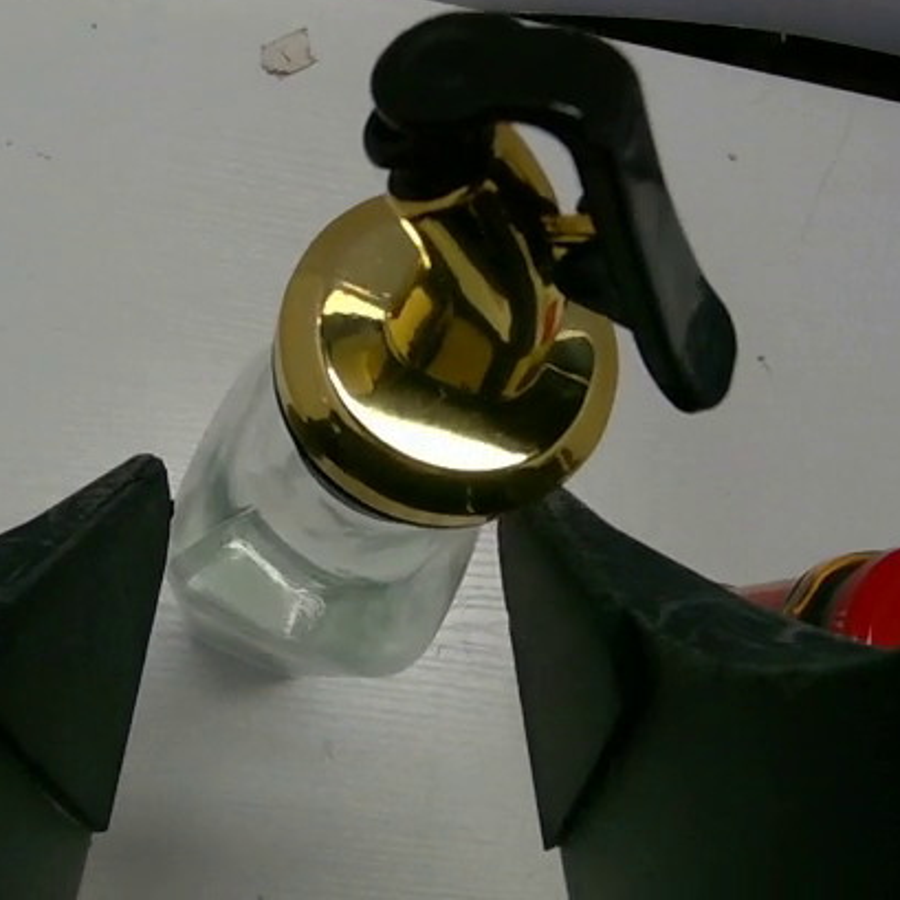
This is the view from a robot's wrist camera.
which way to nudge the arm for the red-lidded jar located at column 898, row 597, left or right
Right
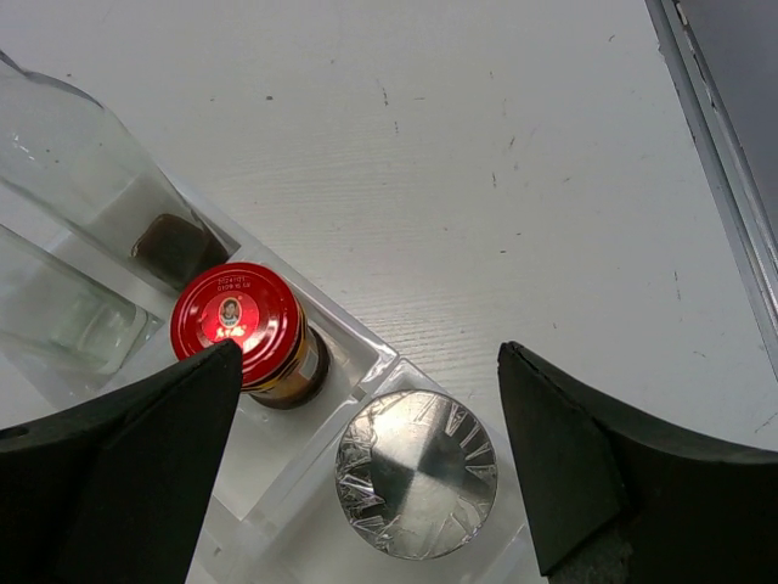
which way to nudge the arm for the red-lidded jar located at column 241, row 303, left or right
Left
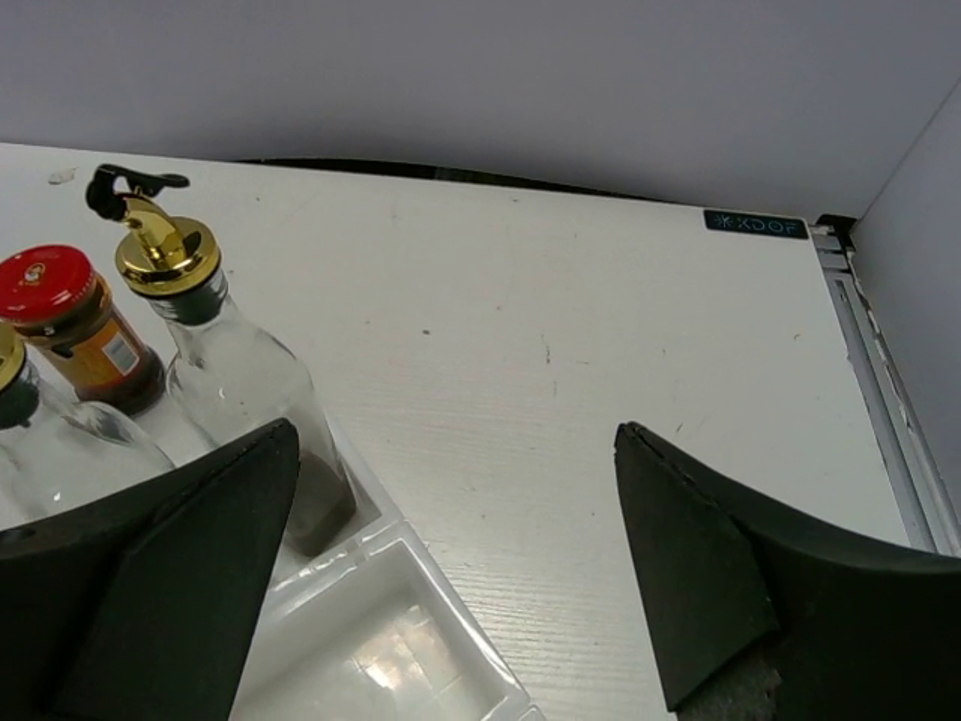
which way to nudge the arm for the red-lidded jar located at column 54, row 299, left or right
Left
